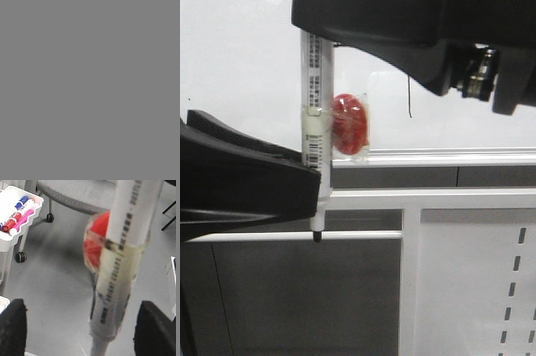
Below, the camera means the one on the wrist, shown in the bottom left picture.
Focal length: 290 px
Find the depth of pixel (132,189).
Its depth is about 9.0 cm.
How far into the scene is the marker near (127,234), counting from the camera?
Looks like 9.8 cm.
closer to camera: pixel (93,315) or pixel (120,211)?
Pixel (120,211) is closer to the camera.
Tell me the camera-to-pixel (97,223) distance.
Roughly 11.4 cm from the viewpoint.
